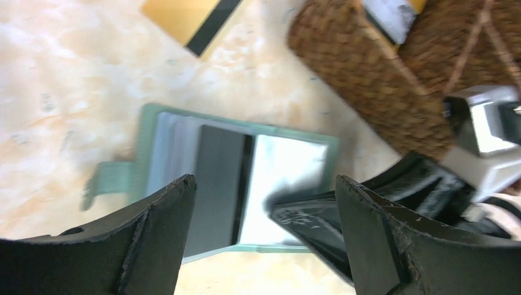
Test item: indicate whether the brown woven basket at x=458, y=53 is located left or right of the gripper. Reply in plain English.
With respect to the fingers, the brown woven basket at x=458, y=53 is located on the right.
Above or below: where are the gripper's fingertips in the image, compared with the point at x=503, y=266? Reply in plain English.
The gripper's fingertips appear above the point at x=503, y=266 in the image.
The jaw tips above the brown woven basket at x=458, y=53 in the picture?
No.
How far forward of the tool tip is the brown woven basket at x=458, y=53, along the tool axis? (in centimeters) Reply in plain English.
Along the tool axis, the brown woven basket at x=458, y=53 sits beyond the tool tip by 11.2 centimeters.
